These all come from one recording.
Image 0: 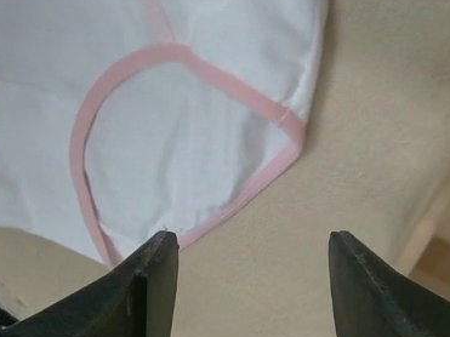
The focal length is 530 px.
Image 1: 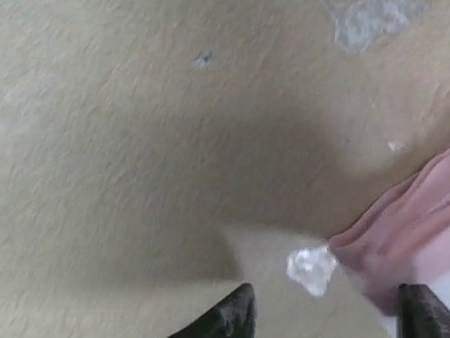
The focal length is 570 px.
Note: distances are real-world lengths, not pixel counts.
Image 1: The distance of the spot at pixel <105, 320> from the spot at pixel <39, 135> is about 52 millimeters.
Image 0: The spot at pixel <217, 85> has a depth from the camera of 249 millimeters.
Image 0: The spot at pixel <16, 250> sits 364 millimeters from the camera.
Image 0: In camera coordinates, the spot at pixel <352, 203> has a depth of 238 millimeters.
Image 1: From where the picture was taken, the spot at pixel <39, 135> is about 140 millimeters away.
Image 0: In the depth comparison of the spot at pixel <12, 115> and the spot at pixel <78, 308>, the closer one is the spot at pixel <78, 308>.
